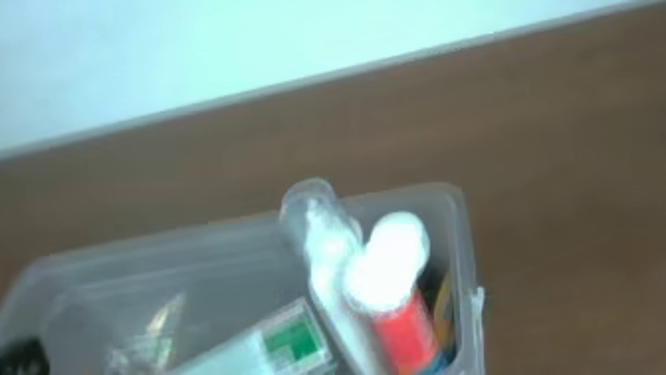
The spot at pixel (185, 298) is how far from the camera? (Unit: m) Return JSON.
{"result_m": 0.490}
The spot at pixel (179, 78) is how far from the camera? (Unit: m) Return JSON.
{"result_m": 0.740}
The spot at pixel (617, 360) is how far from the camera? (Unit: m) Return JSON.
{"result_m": 0.382}
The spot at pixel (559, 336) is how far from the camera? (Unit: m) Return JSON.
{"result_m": 0.405}
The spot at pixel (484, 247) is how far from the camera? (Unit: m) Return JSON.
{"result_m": 0.473}
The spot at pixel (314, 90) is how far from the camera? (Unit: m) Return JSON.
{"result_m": 0.696}
